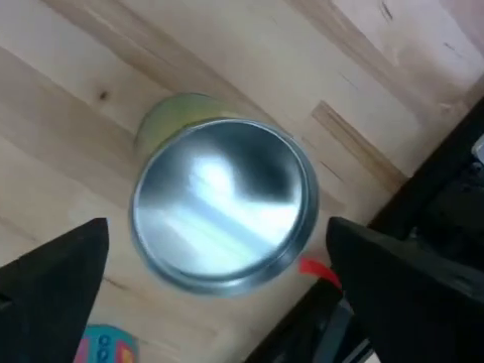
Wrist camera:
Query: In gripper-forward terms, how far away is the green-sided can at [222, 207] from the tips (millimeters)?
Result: 15 mm
